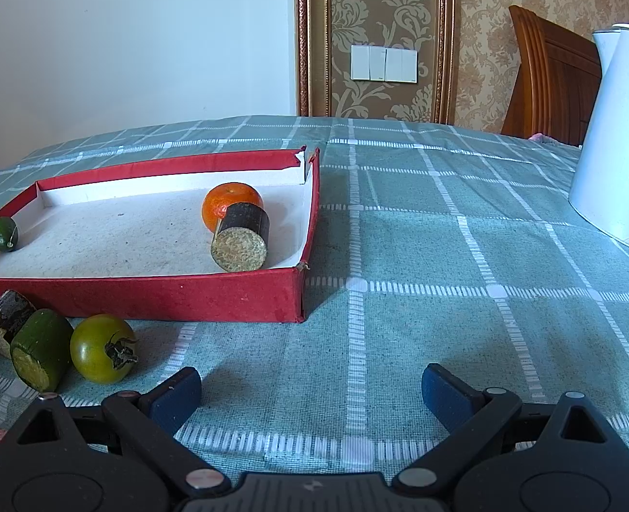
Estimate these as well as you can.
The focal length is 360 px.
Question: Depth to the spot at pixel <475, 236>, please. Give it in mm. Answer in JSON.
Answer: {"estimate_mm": 268}

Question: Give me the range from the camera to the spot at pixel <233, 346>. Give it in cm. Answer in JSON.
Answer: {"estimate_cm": 17.4}

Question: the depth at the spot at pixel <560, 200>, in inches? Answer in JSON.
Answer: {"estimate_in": 13.7}

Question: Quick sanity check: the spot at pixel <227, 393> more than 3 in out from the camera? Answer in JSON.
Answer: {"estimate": true}

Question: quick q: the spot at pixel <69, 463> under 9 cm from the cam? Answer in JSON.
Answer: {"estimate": true}

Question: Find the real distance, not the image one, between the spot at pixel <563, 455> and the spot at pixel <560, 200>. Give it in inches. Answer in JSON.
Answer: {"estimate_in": 15.6}

